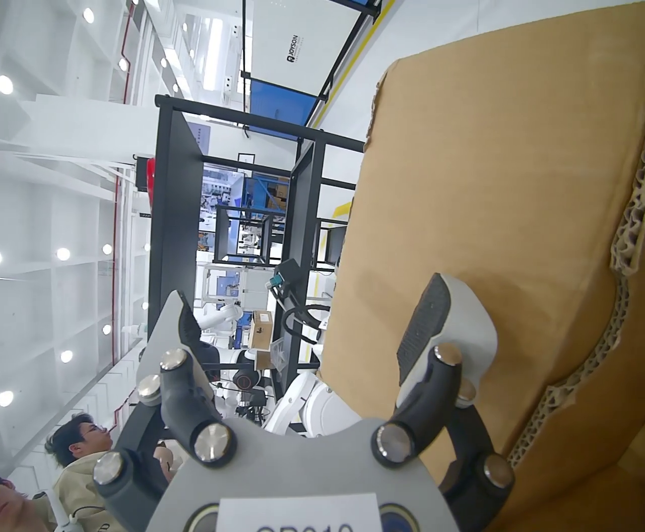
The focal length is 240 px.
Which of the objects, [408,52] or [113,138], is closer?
[408,52]

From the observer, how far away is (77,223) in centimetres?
419.6

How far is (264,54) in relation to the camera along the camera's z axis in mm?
2438

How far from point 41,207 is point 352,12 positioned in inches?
192.65

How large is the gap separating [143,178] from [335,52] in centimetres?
288.1

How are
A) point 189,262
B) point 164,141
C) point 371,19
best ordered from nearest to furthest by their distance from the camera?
point 164,141 → point 189,262 → point 371,19

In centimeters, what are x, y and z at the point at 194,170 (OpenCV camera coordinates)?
(-35.0, -28.7, 70.9)

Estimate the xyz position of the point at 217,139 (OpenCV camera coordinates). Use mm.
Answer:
(-1414, -1904, 3555)

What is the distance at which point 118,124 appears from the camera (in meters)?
3.10

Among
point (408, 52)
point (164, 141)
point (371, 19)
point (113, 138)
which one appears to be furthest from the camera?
point (113, 138)

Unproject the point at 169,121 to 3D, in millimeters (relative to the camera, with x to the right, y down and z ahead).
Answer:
(-300, -307, 494)

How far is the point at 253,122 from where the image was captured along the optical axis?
519 mm

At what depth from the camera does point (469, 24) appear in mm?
1016

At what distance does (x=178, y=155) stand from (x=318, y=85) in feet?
9.89

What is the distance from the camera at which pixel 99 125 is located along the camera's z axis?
305.6 centimetres

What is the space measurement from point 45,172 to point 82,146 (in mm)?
990

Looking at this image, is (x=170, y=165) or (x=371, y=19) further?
(x=371, y=19)

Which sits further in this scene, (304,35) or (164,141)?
(304,35)

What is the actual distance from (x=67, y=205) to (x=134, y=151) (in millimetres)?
1894

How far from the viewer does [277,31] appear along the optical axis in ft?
7.03

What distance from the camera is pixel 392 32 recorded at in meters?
1.69

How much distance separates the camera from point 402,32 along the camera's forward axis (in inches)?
61.55

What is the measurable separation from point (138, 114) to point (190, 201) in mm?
3657
